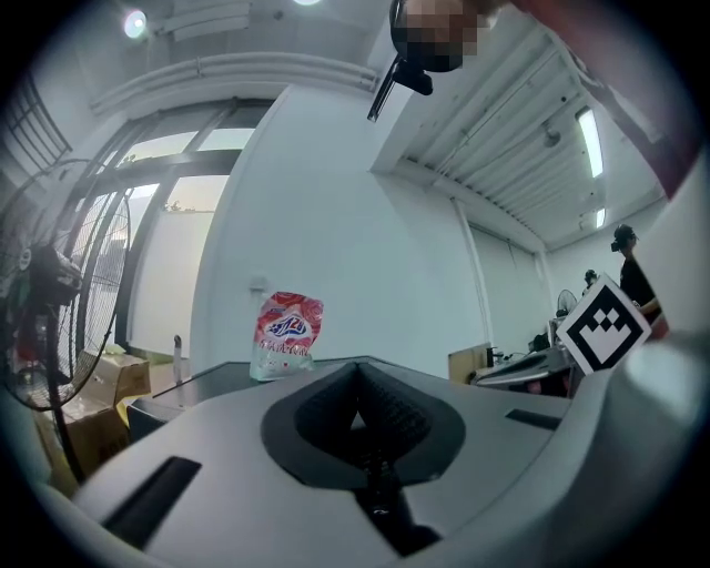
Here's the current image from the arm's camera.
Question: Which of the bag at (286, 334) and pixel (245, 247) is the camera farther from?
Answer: Pixel (245, 247)

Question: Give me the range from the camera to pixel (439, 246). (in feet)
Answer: 5.0 feet

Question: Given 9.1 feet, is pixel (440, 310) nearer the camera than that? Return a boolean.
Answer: True

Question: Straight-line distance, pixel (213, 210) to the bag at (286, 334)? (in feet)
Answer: 5.4 feet

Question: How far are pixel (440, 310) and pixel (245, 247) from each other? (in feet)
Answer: 5.1 feet

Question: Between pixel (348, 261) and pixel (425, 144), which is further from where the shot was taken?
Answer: Pixel (425, 144)

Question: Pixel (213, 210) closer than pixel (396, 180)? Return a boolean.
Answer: True

